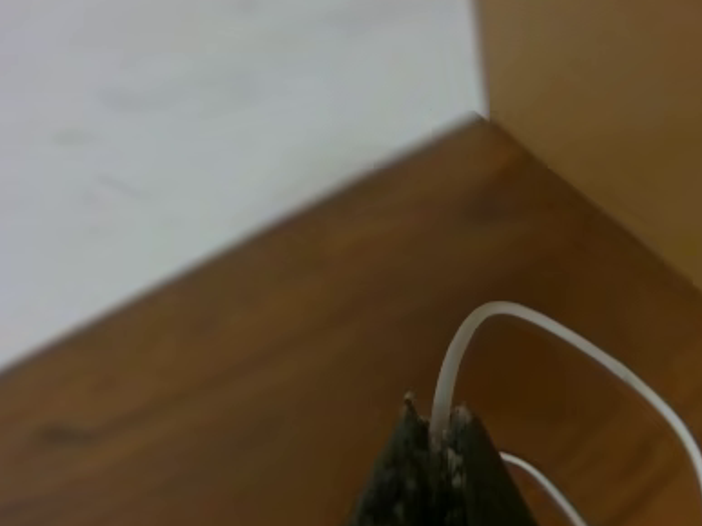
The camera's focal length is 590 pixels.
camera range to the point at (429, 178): 46.6 centimeters
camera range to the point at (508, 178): 44.5 centimeters
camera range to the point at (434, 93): 46.3 centimeters
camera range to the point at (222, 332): 42.1 centimeters
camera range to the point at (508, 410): 33.2 centimeters
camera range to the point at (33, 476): 38.7 centimeters
